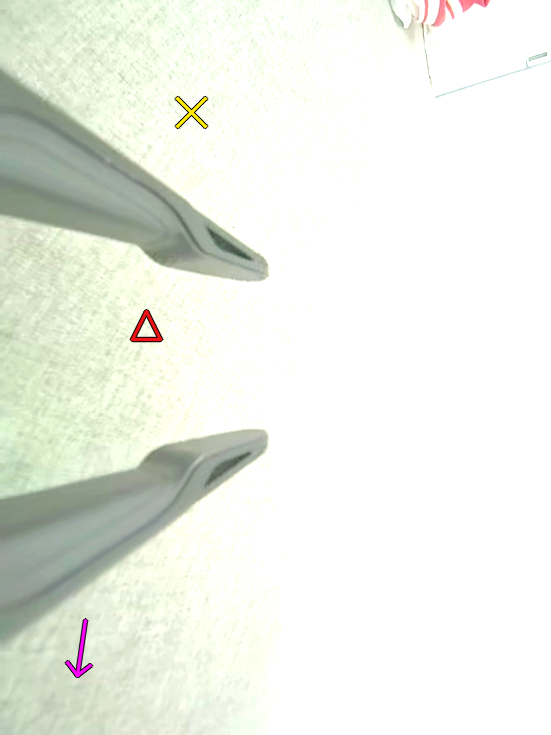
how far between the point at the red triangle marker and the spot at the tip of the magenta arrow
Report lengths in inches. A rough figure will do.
Around 5 inches.
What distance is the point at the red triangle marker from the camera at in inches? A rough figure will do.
5 inches.
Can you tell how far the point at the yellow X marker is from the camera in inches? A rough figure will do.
Somewhere near 6 inches.
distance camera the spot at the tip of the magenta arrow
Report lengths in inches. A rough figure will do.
The spot at the tip of the magenta arrow sits about 5 inches away.
